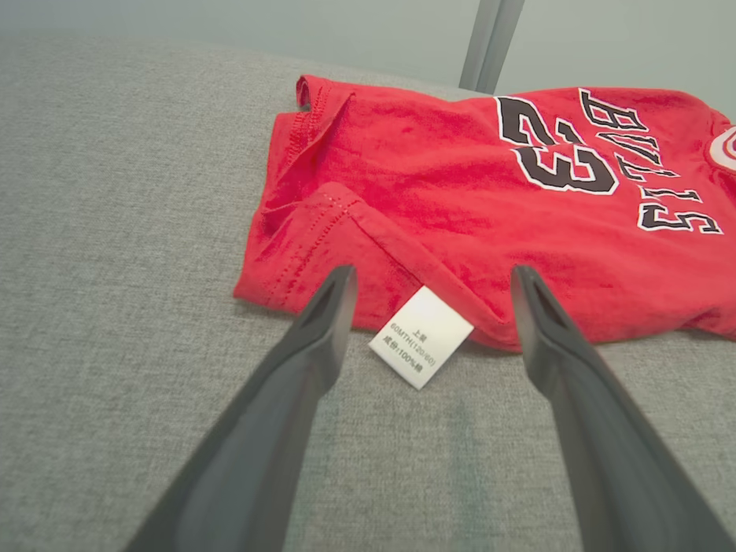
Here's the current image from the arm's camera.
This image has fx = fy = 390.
**Question:** Guess how far the garment is from the lens. Use millimeters. Roughly is fine.
**Answer:** Approx. 255 millimetres.

**Question:** I need the width of the white care label. Use millimeters. Roughly is fine.
**Answer:** Approx. 31 millimetres.

**Question:** how far between the white care label at pixel (417, 340) and the garment at pixel (598, 185)
Use millimeters. Roughly is fine.
**Answer:** Approx. 181 millimetres.

